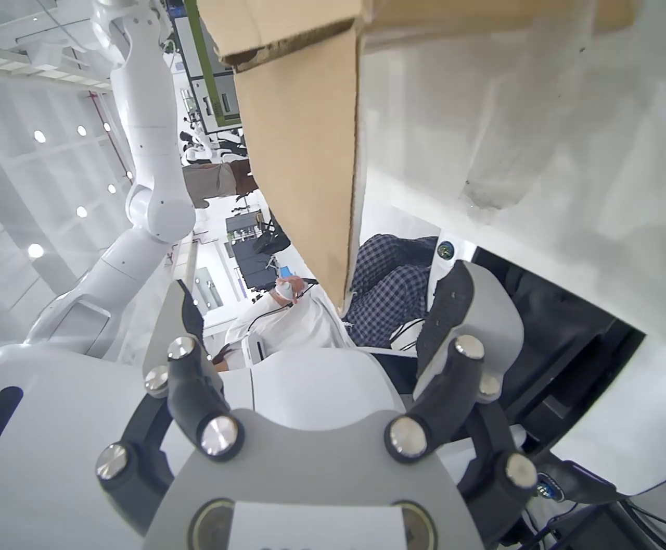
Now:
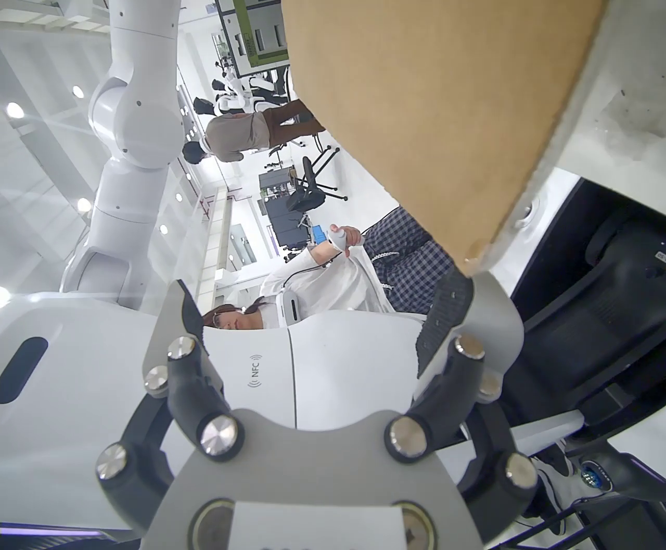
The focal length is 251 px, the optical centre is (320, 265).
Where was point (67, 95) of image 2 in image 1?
[28, 140]
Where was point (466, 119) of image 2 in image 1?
[329, 238]
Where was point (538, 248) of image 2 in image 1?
hidden
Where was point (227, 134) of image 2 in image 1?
[195, 183]
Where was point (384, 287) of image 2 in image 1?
[345, 325]
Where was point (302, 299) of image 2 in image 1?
[267, 340]
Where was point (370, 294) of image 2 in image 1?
[334, 332]
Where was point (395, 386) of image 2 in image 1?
[345, 411]
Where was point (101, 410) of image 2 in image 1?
[77, 451]
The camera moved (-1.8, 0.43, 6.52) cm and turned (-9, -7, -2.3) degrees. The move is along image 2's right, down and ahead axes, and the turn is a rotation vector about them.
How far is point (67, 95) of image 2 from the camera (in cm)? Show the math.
Match in image 1: (28, 140)
Lens distortion: too large to triangulate
Depth ~ 372.0 cm
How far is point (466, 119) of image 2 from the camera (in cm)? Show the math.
Match in image 1: (329, 238)
Lens distortion: too large to triangulate
Depth ~ 6.4 cm
